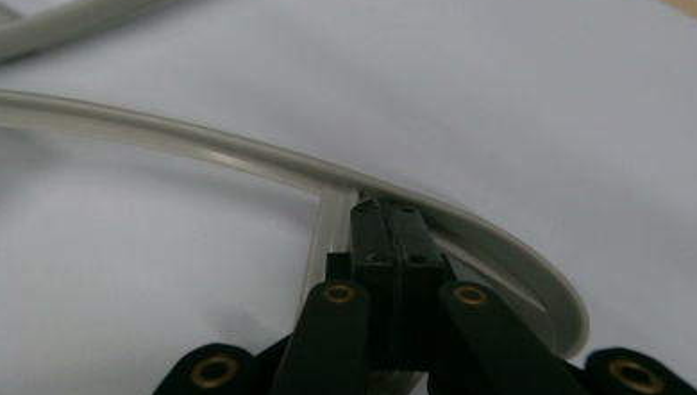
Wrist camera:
Estimate depth: pixel (29, 301).

3.6 inches

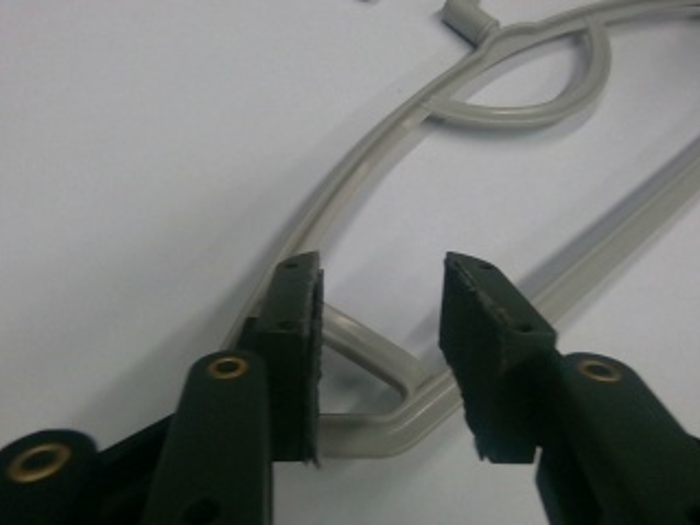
Estimate depth: pixel (101, 331).

5.5 inches

